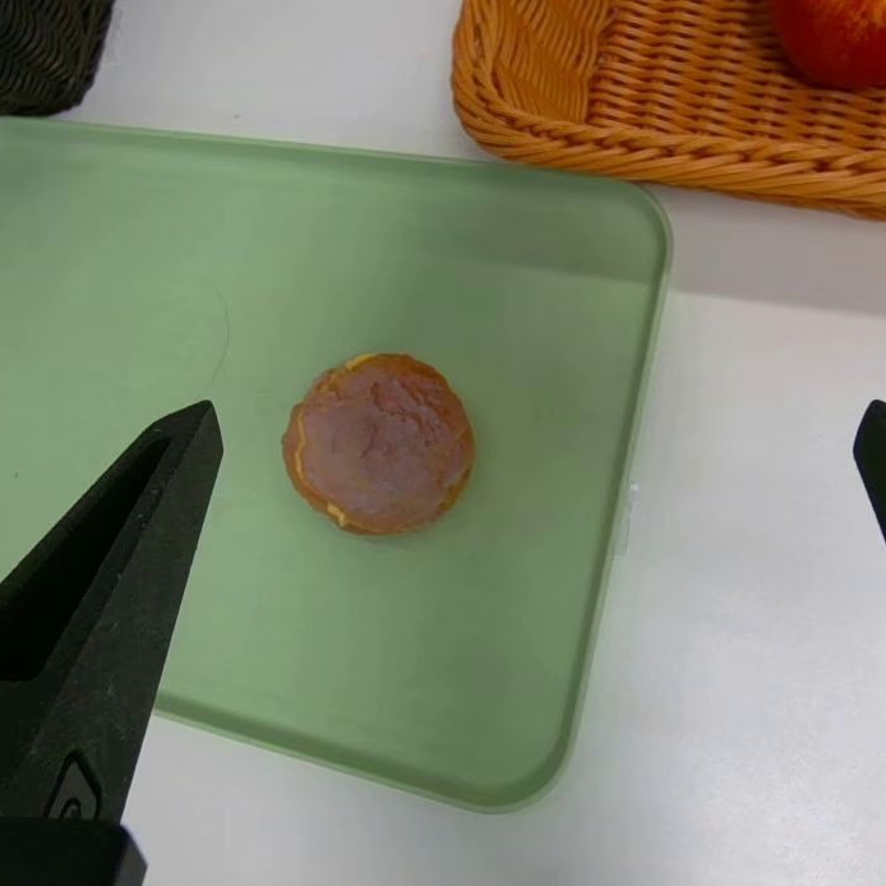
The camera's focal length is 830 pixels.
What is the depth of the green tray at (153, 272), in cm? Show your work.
Real size ≈ 27.5 cm
Edge pixels: (181, 718), (307, 147)
Apparent size = sqrt((307 - 181)^2 + (718 - 147)^2) = 585 px
Depth = focal length * real size / apparent size = 830 * 27.5 / 585 = 39.0 cm
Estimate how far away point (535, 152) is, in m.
0.29
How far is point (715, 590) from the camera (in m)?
0.33
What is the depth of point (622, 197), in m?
0.37
